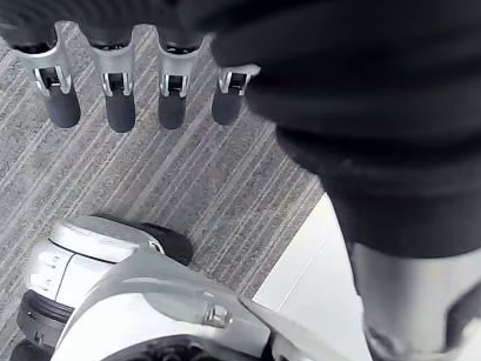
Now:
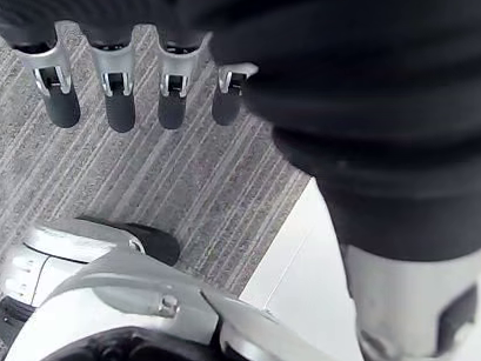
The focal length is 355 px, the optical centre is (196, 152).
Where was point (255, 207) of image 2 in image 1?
[270, 213]
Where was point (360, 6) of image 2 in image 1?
on the gripper
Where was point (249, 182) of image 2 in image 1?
[266, 188]
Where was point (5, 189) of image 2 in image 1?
[24, 184]
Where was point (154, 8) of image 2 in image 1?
on the gripper
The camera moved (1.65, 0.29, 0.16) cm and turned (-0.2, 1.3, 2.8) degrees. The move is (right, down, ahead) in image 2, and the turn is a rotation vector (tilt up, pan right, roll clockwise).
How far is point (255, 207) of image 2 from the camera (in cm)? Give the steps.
Same point in image 1: (270, 213)
Lens distortion: small
With the camera's turn undone = (270, 213) rotated by (0.2, -1.3, -2.8) degrees = (264, 208)
Parallax in x = 264 - 255 = 9 px, too small to triangulate
Estimated depth ≈ 61.0 cm
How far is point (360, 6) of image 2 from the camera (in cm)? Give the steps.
Same point in image 1: it moves with the camera, so can't triangulate
Estimated depth ≈ 5.5 cm
